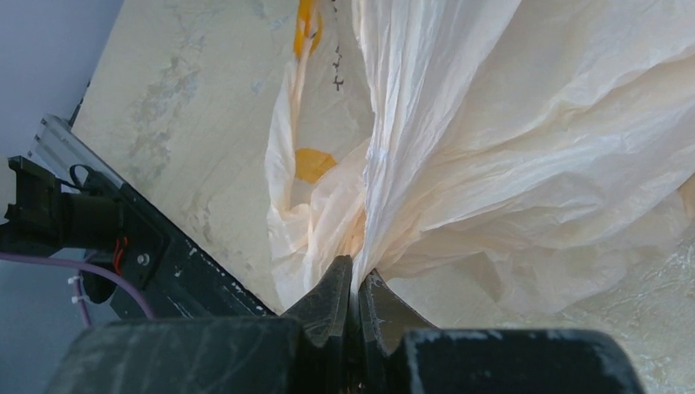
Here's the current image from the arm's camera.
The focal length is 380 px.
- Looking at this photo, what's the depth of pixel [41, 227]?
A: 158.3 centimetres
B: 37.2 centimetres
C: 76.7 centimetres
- B
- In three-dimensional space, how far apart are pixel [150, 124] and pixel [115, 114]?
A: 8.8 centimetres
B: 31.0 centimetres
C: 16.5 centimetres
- A
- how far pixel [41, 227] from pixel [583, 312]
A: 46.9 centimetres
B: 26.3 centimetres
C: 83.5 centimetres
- A
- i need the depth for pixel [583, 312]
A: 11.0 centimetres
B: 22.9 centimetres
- B
